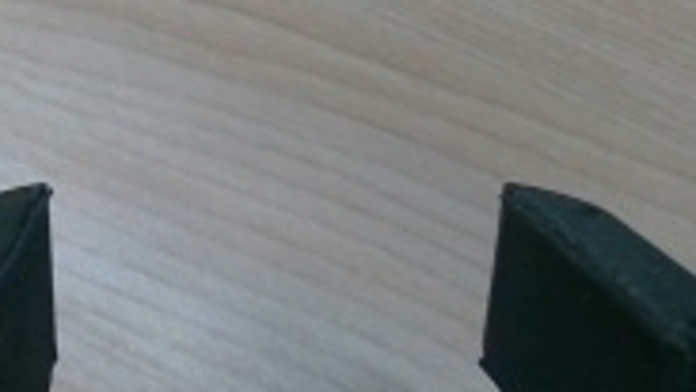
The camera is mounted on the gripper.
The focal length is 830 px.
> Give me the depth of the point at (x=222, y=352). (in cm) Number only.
14.3
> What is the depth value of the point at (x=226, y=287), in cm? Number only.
14.9
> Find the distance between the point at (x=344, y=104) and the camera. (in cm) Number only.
16.9
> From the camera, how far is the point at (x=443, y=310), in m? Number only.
0.154
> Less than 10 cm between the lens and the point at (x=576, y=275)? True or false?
true
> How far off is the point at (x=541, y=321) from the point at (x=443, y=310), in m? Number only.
0.061
